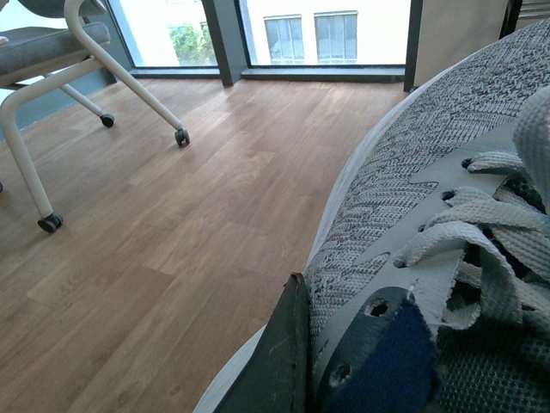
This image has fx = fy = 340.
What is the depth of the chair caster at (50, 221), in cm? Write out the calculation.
Physical size ≈ 6.0 cm
Opposite edges: (43, 229), (58, 214)
Apparent size = √((58 − 43)² + (229 − 214)²) = 21 px
Depth = focal length × physical size / apparent size = 340 × 6.0 / 21 = 97.1 cm
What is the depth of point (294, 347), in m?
0.069
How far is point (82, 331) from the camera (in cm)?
72.8
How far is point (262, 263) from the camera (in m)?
0.794
